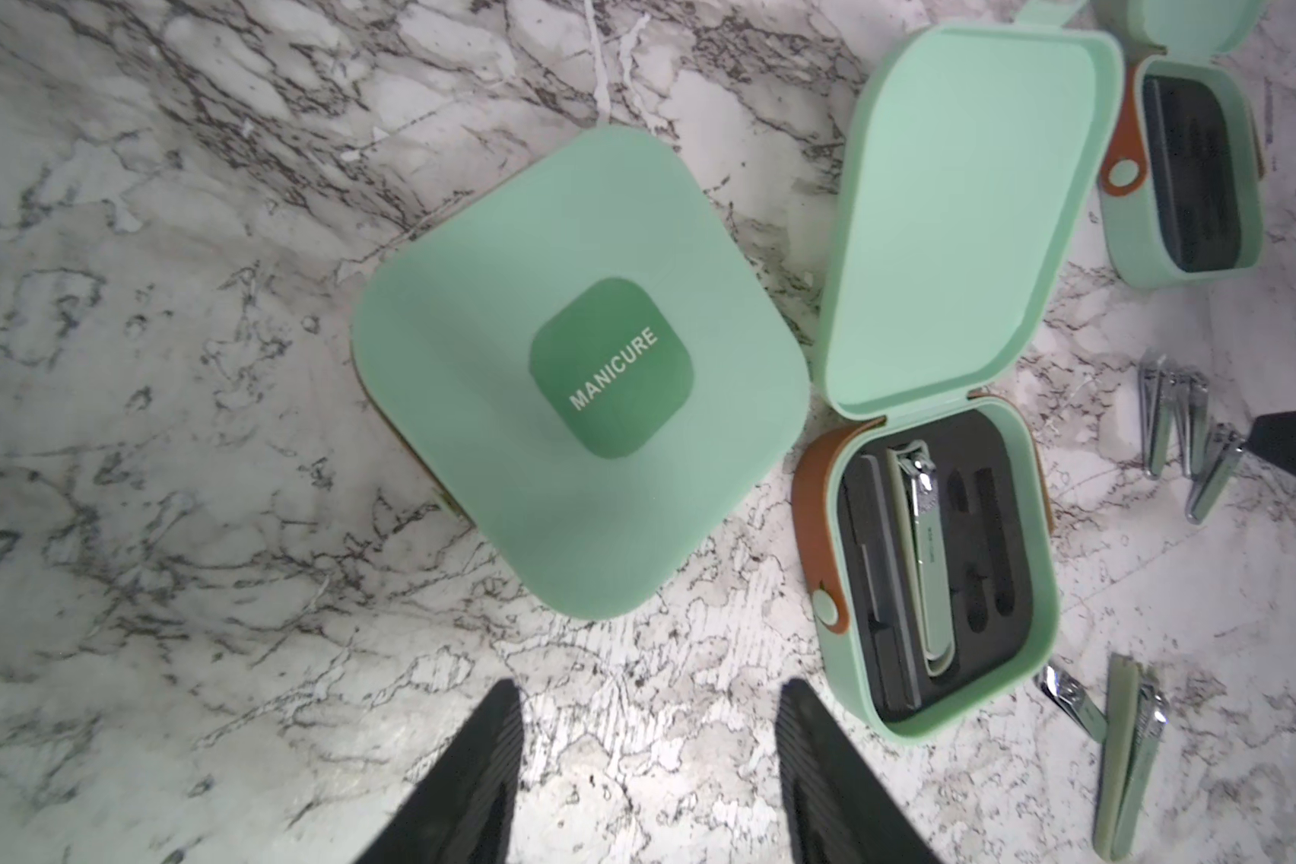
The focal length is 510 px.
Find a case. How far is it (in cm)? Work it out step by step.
Position in the image: (986, 108)
Opposite edges: (903, 740), (988, 24)
Size in the image = √((988 − 903)² + (740 − 24)²) = 721 px
Real size ≈ 20.8 cm
Distance from the camera = focal length × real size ÷ size in the image = 510 × 20.8 ÷ 721 = 14.7 cm
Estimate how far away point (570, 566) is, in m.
0.13
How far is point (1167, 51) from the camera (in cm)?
25.1
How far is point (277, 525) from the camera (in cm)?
13.2
